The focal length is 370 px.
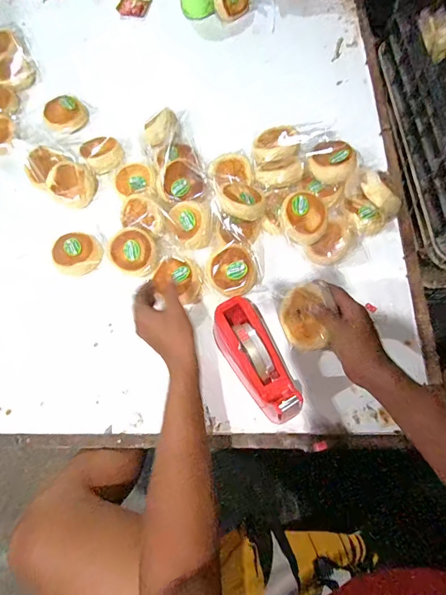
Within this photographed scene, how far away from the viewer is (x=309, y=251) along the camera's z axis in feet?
2.238

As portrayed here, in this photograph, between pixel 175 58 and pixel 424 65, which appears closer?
pixel 424 65

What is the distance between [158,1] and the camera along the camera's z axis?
103.5 cm

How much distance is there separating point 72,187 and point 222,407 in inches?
20.77

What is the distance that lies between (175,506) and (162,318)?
0.721 ft

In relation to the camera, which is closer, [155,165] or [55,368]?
[55,368]

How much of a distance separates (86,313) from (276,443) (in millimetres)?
413

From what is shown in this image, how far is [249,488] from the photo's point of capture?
56.2 centimetres

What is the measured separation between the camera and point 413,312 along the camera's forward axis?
0.656 m

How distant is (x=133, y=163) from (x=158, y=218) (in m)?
0.191

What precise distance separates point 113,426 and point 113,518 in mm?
140

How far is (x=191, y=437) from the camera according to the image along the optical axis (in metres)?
0.431

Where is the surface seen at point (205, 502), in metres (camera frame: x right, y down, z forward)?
(-0.019, 0.217, 0.395)

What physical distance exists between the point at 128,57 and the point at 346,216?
2.531 ft

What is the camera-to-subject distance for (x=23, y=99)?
0.915 meters

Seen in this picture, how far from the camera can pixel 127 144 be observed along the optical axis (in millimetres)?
816

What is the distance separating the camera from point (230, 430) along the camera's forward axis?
23.97 inches

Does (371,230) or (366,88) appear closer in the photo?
(371,230)

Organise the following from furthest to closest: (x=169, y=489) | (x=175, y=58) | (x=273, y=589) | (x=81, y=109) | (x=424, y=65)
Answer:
(x=175, y=58) → (x=81, y=109) → (x=424, y=65) → (x=273, y=589) → (x=169, y=489)

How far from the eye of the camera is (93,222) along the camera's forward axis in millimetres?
772

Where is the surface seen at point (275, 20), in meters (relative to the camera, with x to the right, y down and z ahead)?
(0.139, -0.740, 0.995)

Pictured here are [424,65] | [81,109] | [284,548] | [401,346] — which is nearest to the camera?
[284,548]

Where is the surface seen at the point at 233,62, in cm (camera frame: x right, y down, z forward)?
(2.8, -62.5, 99.1)
